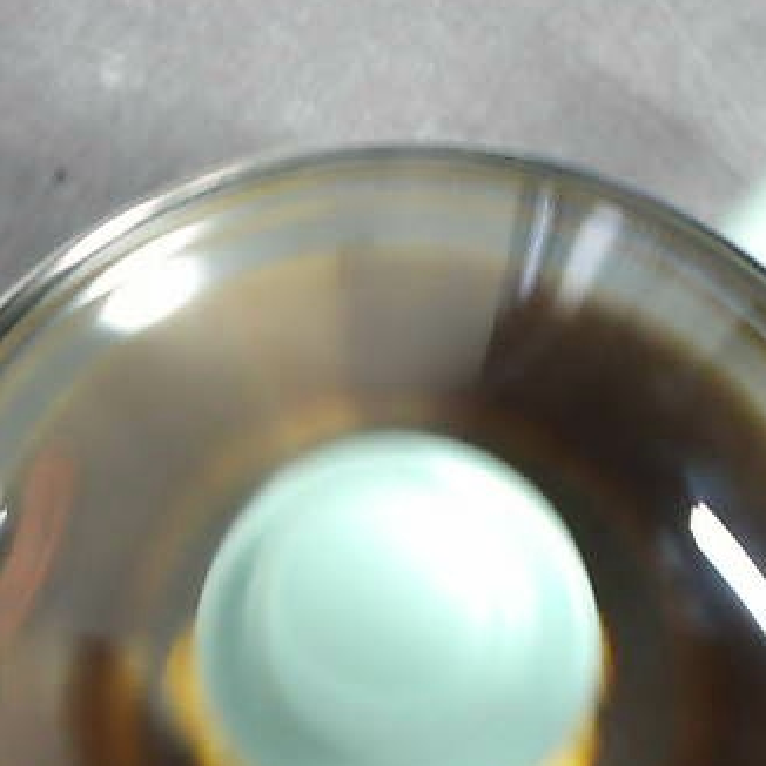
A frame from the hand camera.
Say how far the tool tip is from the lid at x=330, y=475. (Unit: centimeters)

about 2.1 centimeters

